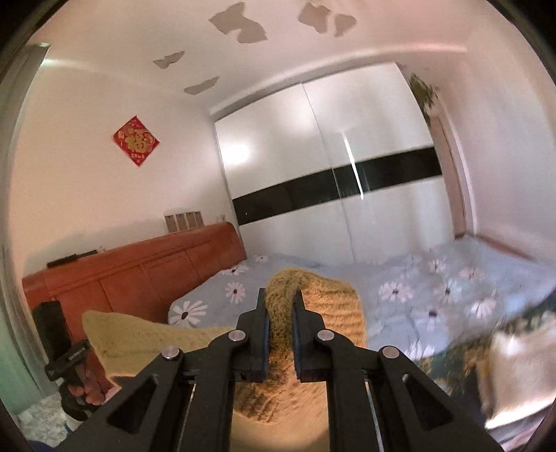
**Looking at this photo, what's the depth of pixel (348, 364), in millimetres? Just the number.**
60

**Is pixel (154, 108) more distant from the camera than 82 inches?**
Nope.

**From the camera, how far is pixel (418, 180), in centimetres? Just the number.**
153.4

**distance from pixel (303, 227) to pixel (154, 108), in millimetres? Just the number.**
1751

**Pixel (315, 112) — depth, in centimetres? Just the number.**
172.6

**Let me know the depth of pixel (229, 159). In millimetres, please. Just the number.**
2122

